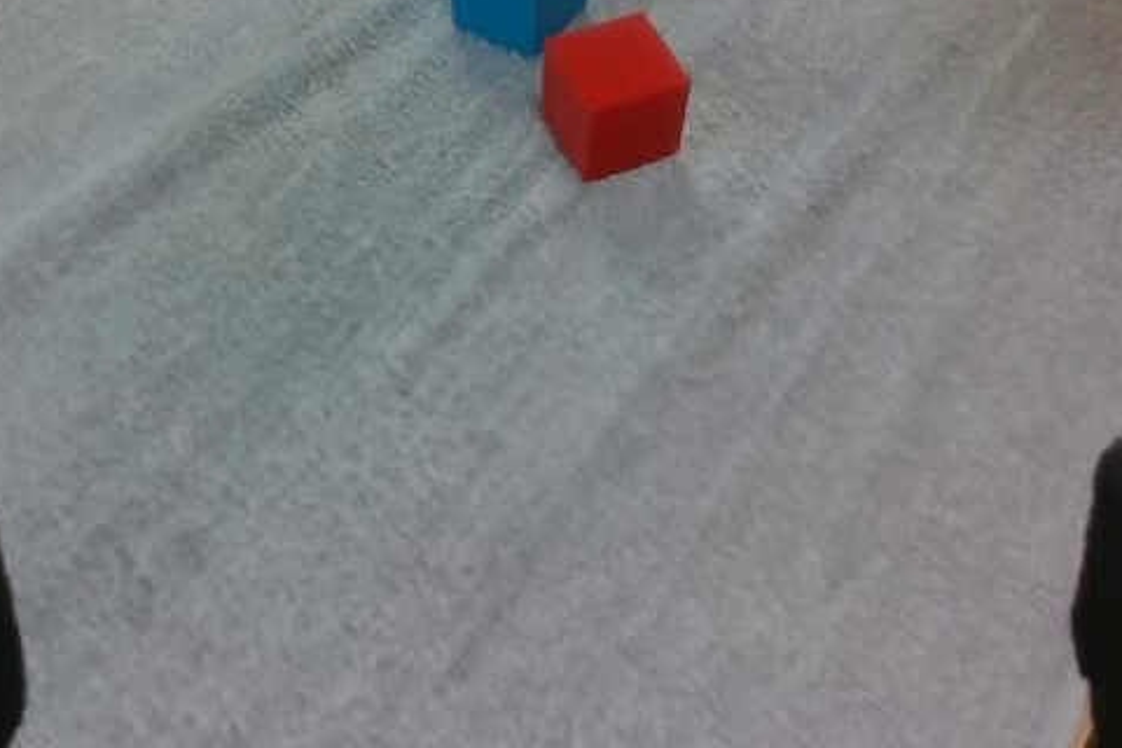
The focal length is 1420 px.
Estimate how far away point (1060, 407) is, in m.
0.437
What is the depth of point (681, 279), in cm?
47.4
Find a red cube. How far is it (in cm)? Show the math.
Pixel: (615, 87)
Endpoints: (544, 116), (689, 76)
Size in pixels = √((689 − 544)² + (116 − 76)²) = 150 px
Actual size ≈ 5.5 cm
Distance from the camera = focal length × actual size / size in pixels = 1420 × 5.5 / 150 = 52.1 cm
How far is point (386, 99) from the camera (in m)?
0.535
